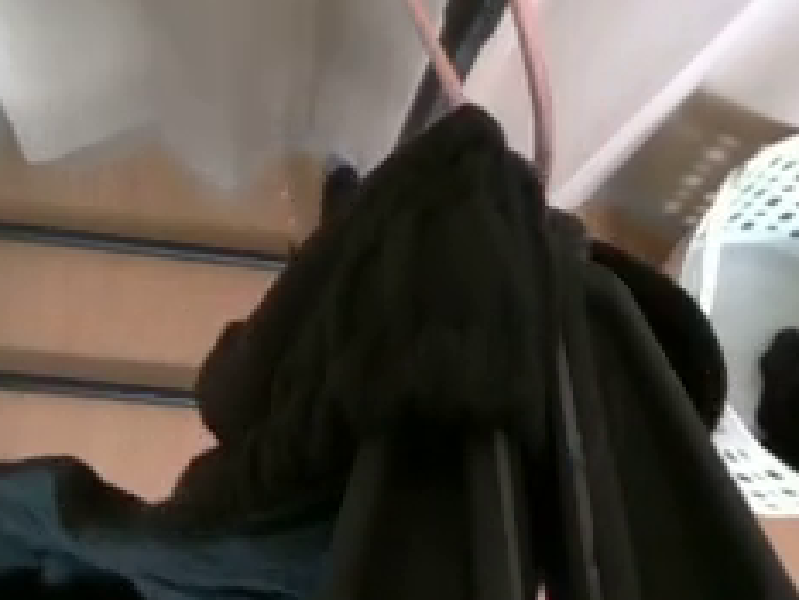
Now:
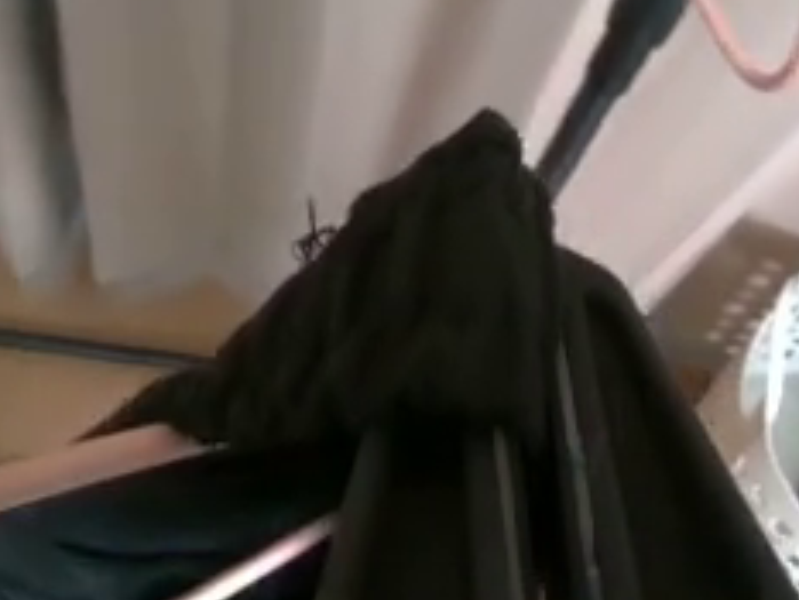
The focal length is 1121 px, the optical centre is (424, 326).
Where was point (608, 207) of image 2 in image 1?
[553, 80]
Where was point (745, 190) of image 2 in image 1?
[699, 63]
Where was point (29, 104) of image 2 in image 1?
out of view
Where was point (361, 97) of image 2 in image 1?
out of view
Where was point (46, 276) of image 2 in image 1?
out of view
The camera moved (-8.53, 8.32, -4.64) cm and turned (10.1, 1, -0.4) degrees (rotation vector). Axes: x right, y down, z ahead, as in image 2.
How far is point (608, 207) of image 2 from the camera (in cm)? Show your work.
Same point in image 1: (553, 80)
Lens distortion: small
Without the rotation = (553, 80) rotated by (-10.1, -1, 0.4) degrees = (531, 282)
Parallax in x = 531 - 608 = -77 px
Pixels from centre = 531 - 424 = 107 px
Depth = (focal length * move right - pixels from centre * move ahead) / parallax = (1121 * (-8.53) - 107 * (-4.64)) / (-77) = (-9562.13 - (-496.48)) / (-77) = -9065.65 / (-77) = 117.7 cm
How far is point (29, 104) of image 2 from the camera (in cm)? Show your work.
Same point in image 1: out of view, so can't triangulate
Depth by eye: about 97.5 cm
